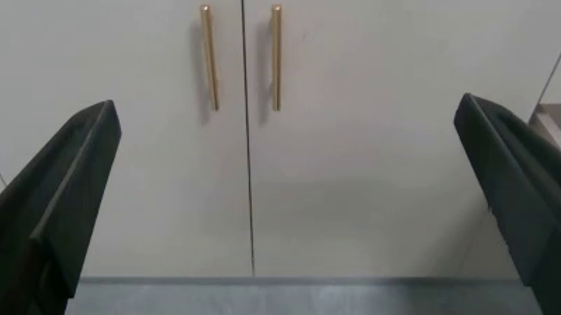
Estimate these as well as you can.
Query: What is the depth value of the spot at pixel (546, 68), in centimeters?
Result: 59.7 cm
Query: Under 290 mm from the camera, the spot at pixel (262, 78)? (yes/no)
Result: no
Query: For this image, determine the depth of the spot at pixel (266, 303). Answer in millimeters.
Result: 1002 mm
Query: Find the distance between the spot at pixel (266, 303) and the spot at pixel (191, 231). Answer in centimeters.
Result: 28.9 cm
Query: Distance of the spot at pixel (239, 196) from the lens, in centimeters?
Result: 75.5 cm
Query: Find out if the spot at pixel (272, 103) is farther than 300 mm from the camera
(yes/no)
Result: yes
